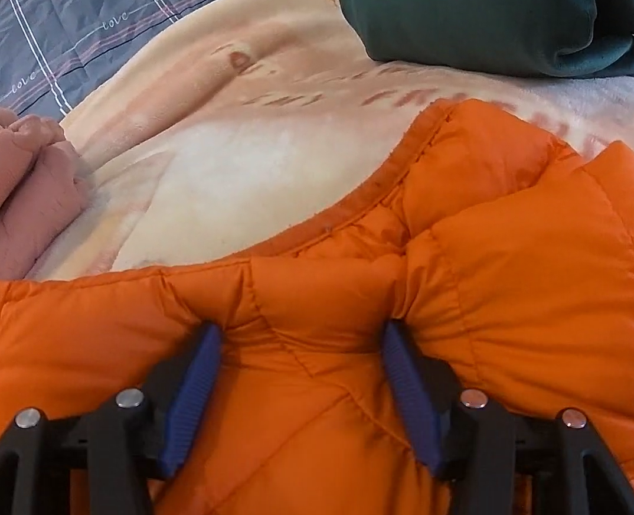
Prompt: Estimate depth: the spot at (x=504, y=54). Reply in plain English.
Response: Maybe 19.4 cm.

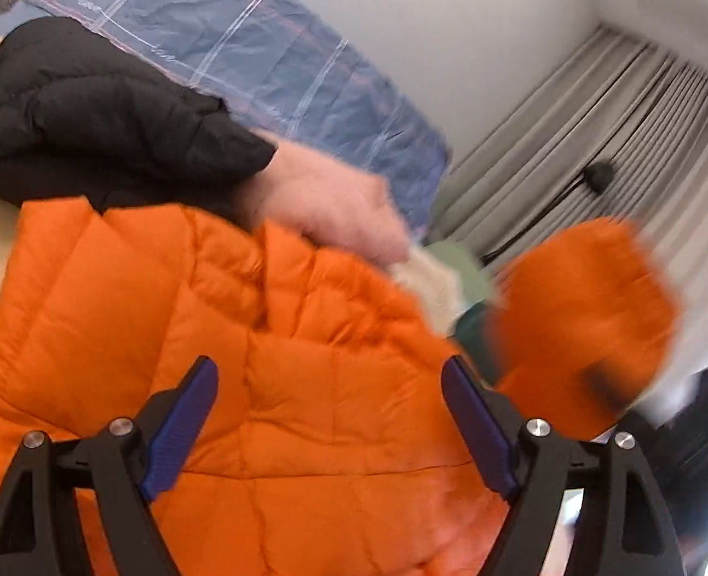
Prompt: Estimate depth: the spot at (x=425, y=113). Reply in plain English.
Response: Maybe 133.9 cm.

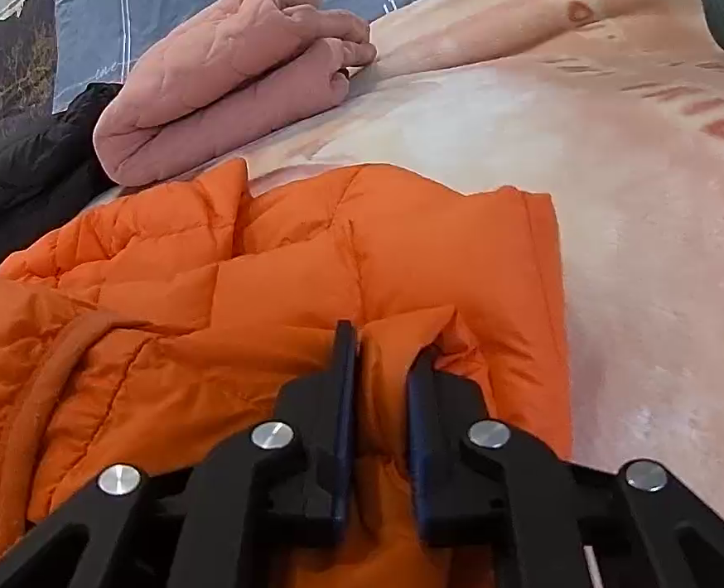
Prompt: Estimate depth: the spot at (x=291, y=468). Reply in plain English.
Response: Maybe 8.2 cm.

